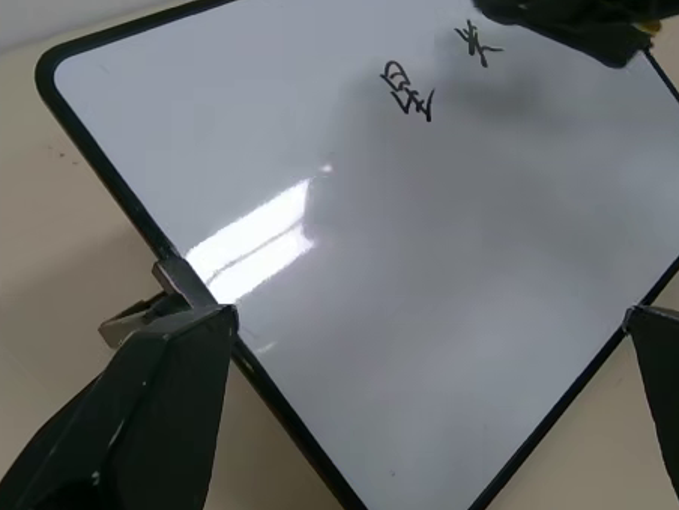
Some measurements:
From the camera's point of view, is the drawings at (406,91) more than 10 cm away?
Options: Yes | No
Yes

Next: point (401,92) or point (603,51), which is closer to the camera?
Options: point (401,92) | point (603,51)
point (603,51)

Along the viewing direction, how far away is point (433,352)?
Options: 10.0 cm | 20.4 cm | 4.9 cm
20.4 cm

How far into the scene is point (678,267), counting from the camera?
Options: 14.6 cm | 8.1 cm | 26.4 cm
26.4 cm

What's the depth of point (126,83) in this frame?
Options: 27.7 cm | 55.7 cm | 39.2 cm | 19.5 cm
19.5 cm

At what distance from the camera does point (561,443) appear?
Options: 10.9 cm | 21.7 cm
21.7 cm

